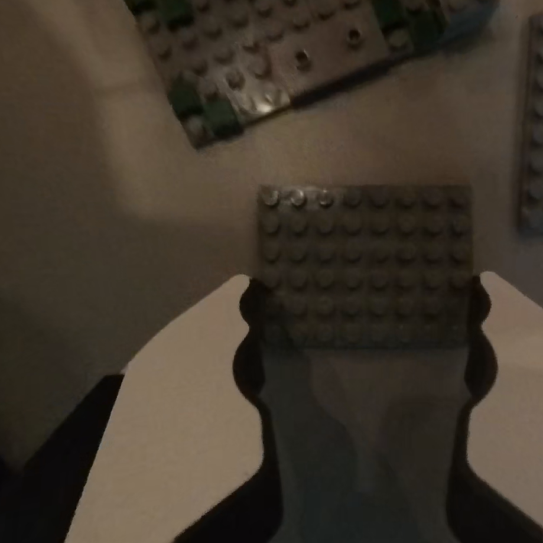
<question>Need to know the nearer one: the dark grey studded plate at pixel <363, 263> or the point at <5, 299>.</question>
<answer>The dark grey studded plate at pixel <363, 263>.</answer>
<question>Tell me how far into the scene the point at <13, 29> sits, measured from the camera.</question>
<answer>Approximately 16.6 cm.</answer>
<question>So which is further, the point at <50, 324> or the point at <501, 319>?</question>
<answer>The point at <50, 324>.</answer>
